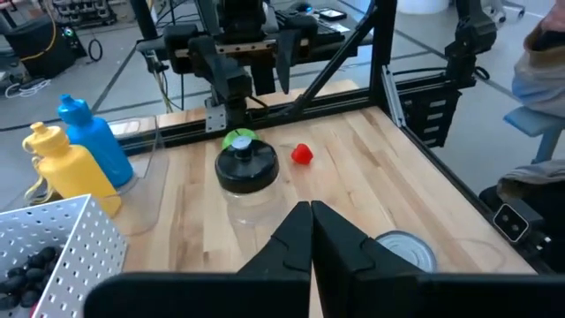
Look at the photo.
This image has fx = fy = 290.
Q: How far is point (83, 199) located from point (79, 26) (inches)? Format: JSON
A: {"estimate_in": 228.2}
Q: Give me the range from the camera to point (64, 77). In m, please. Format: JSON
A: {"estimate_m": 3.715}
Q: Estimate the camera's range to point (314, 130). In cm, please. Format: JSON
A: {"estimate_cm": 68.9}
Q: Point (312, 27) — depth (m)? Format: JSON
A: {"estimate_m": 0.361}
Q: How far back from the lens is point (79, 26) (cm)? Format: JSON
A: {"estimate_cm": 470.8}
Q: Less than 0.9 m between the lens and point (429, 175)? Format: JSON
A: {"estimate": true}
